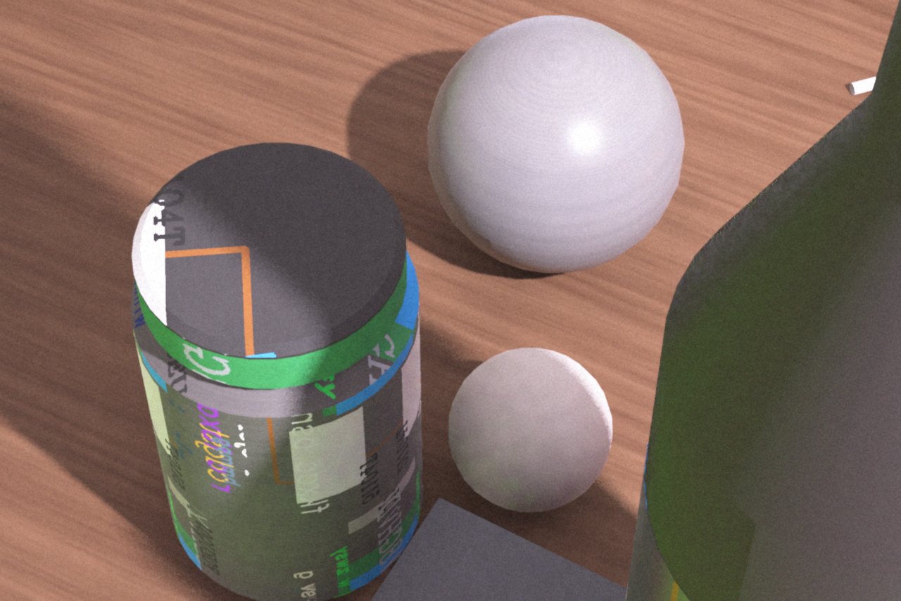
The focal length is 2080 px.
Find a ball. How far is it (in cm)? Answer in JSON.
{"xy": [530, 430], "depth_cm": 48.5}
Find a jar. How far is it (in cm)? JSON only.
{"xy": [281, 369], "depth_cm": 41.8}
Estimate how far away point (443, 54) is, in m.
0.606
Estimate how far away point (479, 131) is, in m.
0.515
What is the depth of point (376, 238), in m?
0.430
